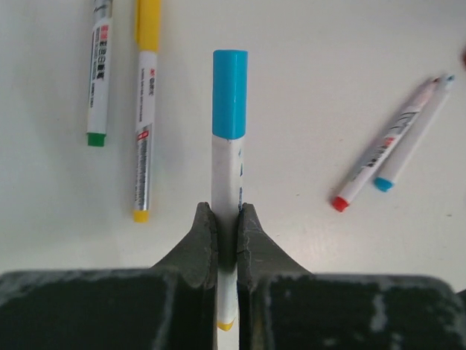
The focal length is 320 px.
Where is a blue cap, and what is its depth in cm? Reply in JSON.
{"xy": [228, 59], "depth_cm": 10.7}
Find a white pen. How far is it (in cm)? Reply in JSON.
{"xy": [395, 164], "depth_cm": 24.1}
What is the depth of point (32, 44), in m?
0.17
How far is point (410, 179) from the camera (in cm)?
25.3
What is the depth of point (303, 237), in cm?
22.9
